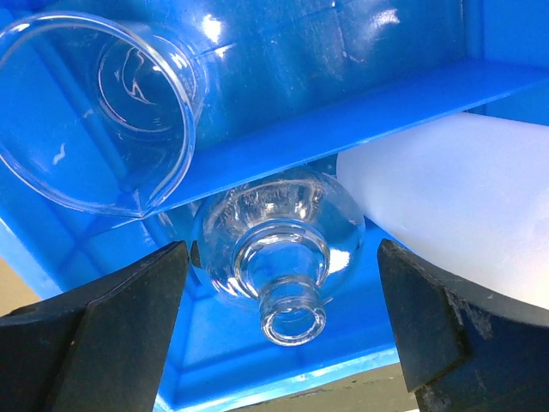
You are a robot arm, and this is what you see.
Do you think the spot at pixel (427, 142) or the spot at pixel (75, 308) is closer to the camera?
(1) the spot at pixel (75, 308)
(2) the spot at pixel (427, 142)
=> (1) the spot at pixel (75, 308)
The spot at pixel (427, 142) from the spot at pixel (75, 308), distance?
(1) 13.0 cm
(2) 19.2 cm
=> (1) 13.0 cm
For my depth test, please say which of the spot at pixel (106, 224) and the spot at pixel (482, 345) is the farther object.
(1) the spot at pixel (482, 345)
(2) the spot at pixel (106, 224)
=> (2) the spot at pixel (106, 224)
